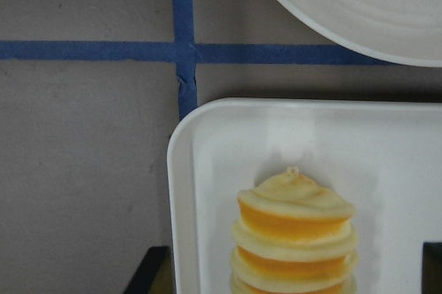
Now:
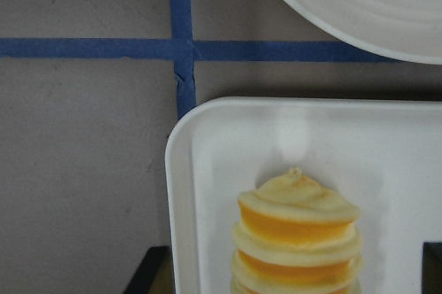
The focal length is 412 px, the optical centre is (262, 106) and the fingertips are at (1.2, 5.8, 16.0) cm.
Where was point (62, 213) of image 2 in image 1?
[66, 212]
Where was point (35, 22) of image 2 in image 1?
[43, 25]
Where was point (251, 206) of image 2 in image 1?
[251, 204]
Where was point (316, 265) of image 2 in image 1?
[313, 260]
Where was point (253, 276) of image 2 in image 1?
[252, 272]
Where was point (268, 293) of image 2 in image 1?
[266, 288]
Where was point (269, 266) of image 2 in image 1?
[267, 261]
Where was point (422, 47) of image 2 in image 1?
[414, 50]
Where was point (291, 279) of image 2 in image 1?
[289, 274]
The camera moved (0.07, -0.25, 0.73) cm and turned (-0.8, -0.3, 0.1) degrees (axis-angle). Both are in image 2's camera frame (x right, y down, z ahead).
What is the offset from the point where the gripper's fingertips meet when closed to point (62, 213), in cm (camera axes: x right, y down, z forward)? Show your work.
Match in image 1: (66, 212)
Lens distortion: small
Without the rotation = (66, 212) rotated by (0.8, 0.3, -0.1) degrees = (69, 206)
Shift in x = 69 - 62 = 7 px, too small to triangulate
Depth ~ 23.5 cm
Right of the camera = (x - centre x) * depth / focal length = (62 - 262) * 23.5 / 412 = -11.4 cm
Down from the camera = (y - centre y) * depth / focal length = (213 - 106) * 23.5 / 412 = 6.1 cm
From the fingertips = (right, down, depth) - fingertips = (-11.4, 6.1, 23.5) - (1.2, 5.8, 16.0) = (-12.6, 0.3, 7.5) cm
Is that point where the fingertips would close? no
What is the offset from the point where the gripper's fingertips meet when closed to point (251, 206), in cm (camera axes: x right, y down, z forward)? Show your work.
Match in image 1: (251, 204)
Lens distortion: small
Without the rotation = (251, 204) rotated by (0.8, 0.3, -0.1) degrees = (253, 198)
Shift in y = 198 - 206 = -8 px, too small to triangulate
Depth ~ 19.3 cm
Right of the camera = (x - centre x) * depth / focal length = (251 - 262) * 19.3 / 412 = -0.5 cm
Down from the camera = (y - centre y) * depth / focal length = (206 - 106) * 19.3 / 412 = 4.7 cm
From the fingertips = (right, down, depth) - fingertips = (-0.5, 4.7, 19.3) - (1.2, 5.8, 16.0) = (-1.7, -1.1, 3.3) cm
Is that point where the fingertips would close? no
